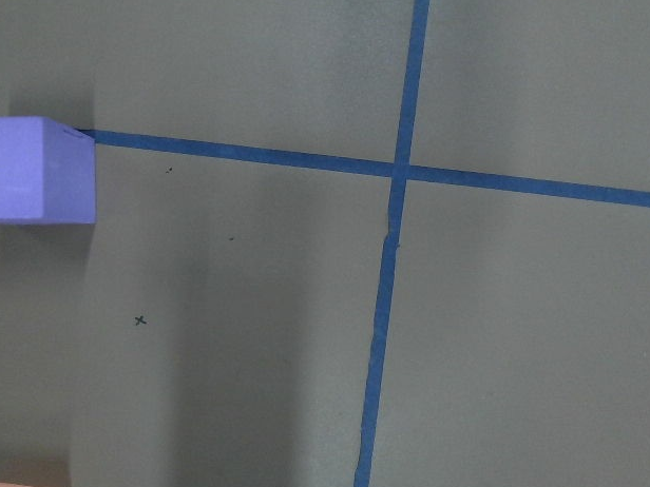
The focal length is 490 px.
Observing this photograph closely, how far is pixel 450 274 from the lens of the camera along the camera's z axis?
33.1 cm

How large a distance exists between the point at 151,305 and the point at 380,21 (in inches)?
9.92

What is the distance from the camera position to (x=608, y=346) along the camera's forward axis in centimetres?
32.7

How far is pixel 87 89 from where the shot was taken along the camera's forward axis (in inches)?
13.49

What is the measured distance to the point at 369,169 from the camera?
1.096ft

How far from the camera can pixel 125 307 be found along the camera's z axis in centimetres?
34.0

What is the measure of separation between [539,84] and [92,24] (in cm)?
31.4

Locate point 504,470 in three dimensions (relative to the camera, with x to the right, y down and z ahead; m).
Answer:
(0.121, 0.153, 0.329)

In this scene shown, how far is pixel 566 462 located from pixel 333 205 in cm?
23.4

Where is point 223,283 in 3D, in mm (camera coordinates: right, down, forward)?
(-70, 27, 338)

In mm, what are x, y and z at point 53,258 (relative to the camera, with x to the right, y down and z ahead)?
(-190, 11, 343)

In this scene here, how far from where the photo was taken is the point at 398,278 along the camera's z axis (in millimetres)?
333

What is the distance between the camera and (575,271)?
32.8cm

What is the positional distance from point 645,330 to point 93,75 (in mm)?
418

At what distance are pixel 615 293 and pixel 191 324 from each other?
28.9cm

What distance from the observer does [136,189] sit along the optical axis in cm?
34.1

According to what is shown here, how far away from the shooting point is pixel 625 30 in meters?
0.33

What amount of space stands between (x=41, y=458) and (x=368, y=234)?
27.7 cm
